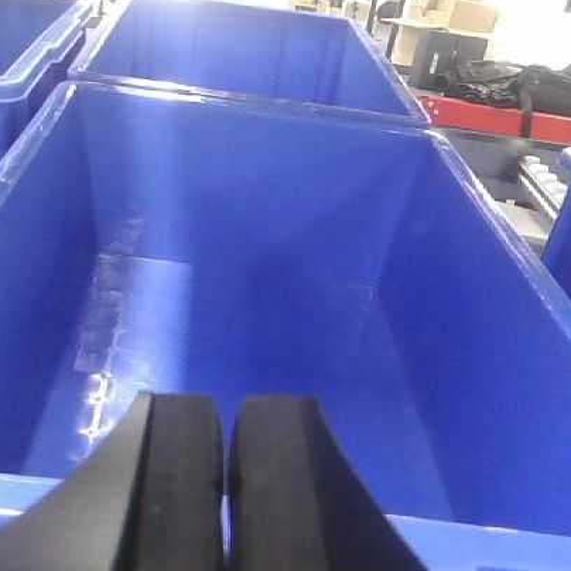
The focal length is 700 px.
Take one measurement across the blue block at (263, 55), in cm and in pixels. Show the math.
Real span: about 33.6 cm
Edges: (96, 32), (397, 75)
Span in pixels = sqrt((397 - 96)^2 + (75 - 32)^2) = 304 px
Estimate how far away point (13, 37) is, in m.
0.812
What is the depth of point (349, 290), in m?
0.684
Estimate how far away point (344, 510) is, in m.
0.085
